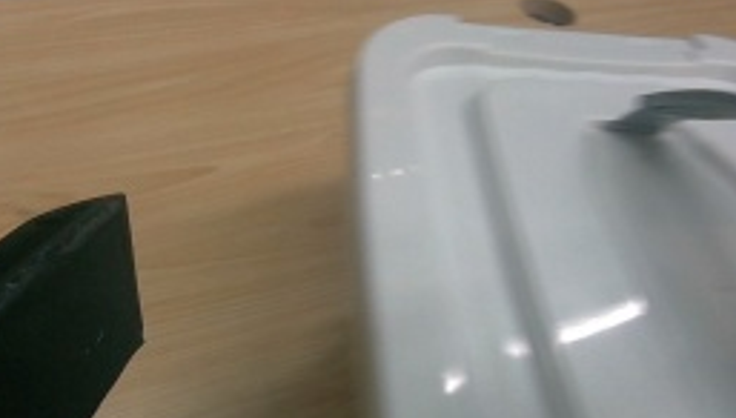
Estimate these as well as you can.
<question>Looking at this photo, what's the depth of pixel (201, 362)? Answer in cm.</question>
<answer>26.2cm</answer>
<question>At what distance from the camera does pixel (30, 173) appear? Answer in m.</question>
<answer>0.318m</answer>
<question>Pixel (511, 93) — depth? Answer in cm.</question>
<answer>19.5cm</answer>
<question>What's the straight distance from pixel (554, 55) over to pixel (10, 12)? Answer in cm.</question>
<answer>36.6cm</answer>
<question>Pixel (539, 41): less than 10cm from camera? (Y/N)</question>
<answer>N</answer>
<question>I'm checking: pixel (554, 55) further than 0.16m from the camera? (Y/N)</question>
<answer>Y</answer>
